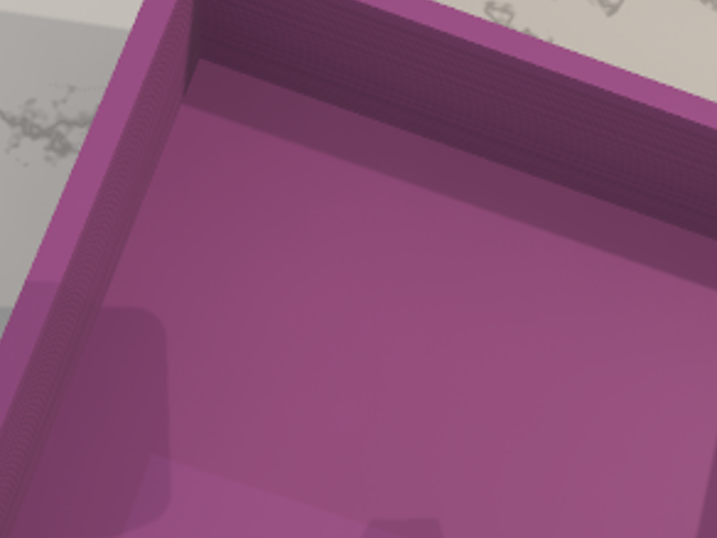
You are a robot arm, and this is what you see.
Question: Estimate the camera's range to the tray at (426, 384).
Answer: 18.9 centimetres.

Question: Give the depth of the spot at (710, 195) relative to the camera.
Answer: 19.1 centimetres.

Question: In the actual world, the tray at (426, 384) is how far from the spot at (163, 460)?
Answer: 5.0 centimetres.

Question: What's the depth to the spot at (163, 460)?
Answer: 17.8 centimetres.

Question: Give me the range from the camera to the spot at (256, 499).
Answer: 17.8 centimetres.

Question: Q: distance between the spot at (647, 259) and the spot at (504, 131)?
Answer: 4.0 centimetres.

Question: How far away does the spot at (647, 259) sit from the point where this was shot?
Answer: 20.3 centimetres.

